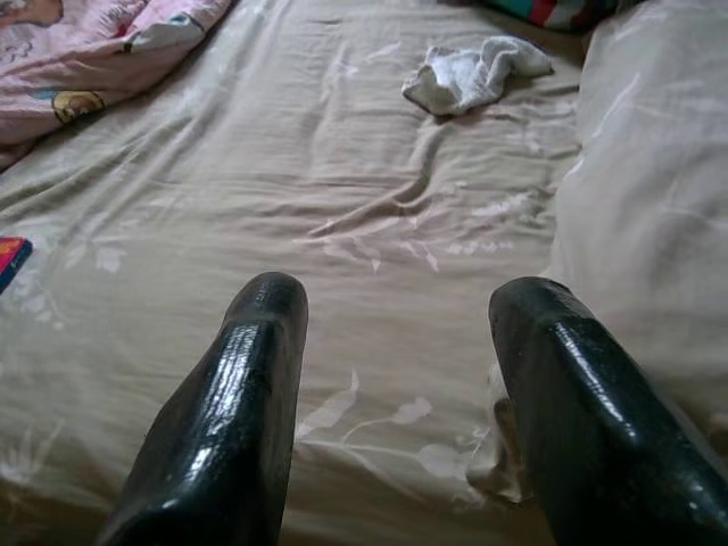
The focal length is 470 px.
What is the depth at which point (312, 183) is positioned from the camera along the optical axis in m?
0.56

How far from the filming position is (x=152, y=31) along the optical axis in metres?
0.72

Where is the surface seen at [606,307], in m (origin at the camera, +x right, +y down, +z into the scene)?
(0.144, 0.021, 0.272)

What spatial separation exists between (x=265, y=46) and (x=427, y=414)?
2.313 ft

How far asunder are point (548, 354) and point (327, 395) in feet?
1.05

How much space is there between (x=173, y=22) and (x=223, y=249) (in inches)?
18.99

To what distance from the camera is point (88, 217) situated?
21.57 inches

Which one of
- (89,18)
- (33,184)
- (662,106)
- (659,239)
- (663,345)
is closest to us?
(663,345)

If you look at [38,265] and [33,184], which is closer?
[38,265]

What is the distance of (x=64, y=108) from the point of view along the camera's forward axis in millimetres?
651

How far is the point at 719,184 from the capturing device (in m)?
0.33

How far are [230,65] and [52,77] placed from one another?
258mm

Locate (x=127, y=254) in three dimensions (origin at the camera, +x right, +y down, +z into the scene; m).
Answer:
(-0.265, -0.021, 0.506)

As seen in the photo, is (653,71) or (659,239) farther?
(653,71)

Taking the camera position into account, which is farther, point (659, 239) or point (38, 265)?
point (38, 265)

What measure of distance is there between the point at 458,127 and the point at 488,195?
137mm

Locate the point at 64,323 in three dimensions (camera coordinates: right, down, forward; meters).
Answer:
(-0.300, 0.050, 0.450)

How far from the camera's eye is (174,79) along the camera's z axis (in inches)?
29.28

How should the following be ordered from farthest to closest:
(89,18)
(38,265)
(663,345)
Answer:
(89,18), (38,265), (663,345)

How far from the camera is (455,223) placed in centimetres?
50.0

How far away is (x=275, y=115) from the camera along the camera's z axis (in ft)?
2.17

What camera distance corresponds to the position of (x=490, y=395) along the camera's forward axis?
35.3 centimetres

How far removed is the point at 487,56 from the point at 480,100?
0.289 ft
